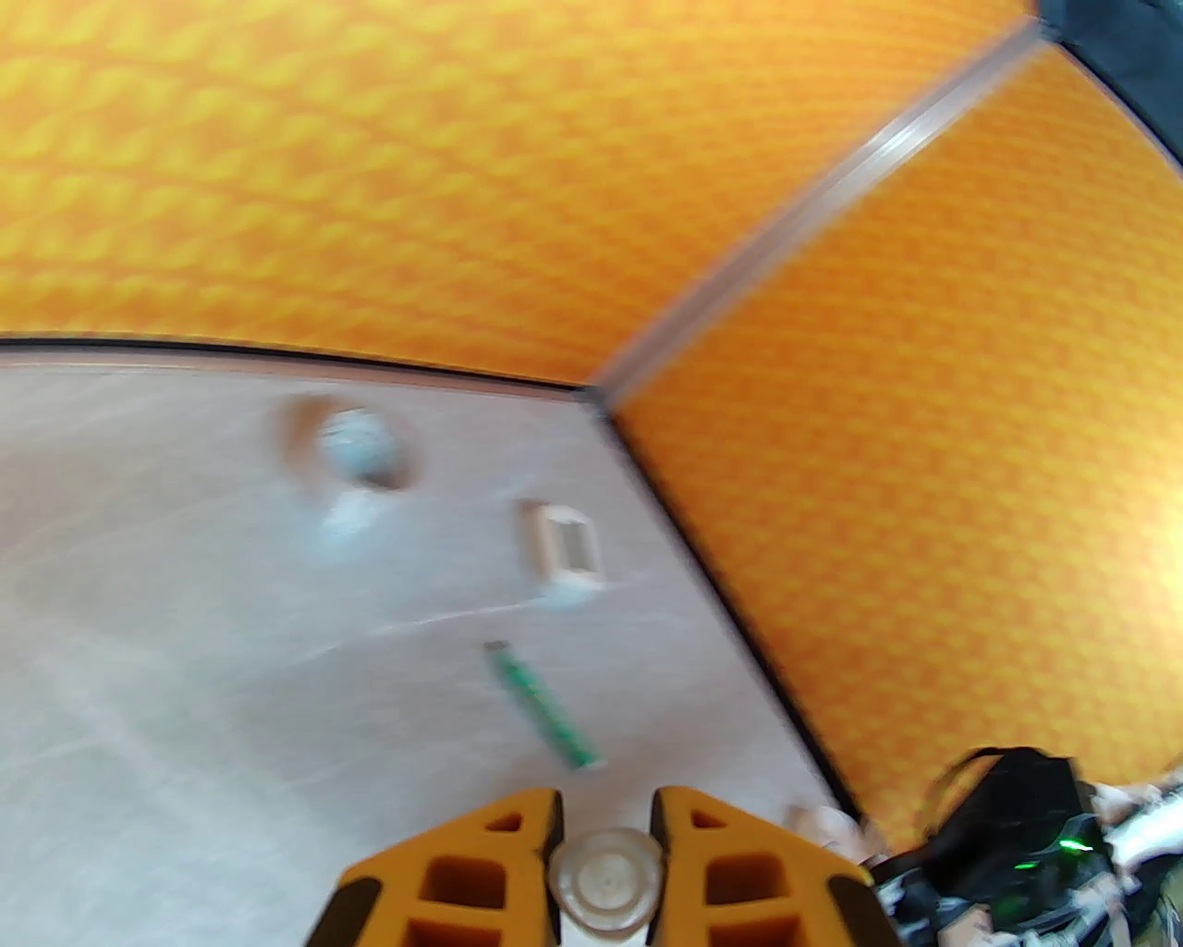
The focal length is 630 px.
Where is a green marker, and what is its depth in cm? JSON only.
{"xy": [515, 675], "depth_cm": 45.1}
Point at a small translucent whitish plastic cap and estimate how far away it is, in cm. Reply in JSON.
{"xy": [605, 876], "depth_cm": 6.6}
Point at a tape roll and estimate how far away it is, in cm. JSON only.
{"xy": [351, 436], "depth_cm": 45.2}
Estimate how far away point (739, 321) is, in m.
0.79
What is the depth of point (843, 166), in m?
0.67
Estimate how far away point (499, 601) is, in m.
0.50
